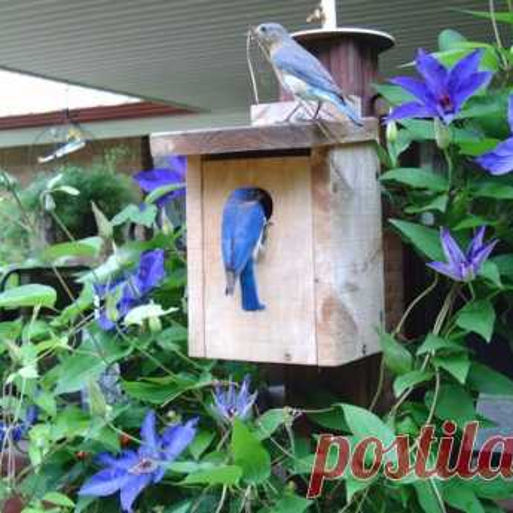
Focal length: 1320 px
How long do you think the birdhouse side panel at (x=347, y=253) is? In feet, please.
0.8 feet
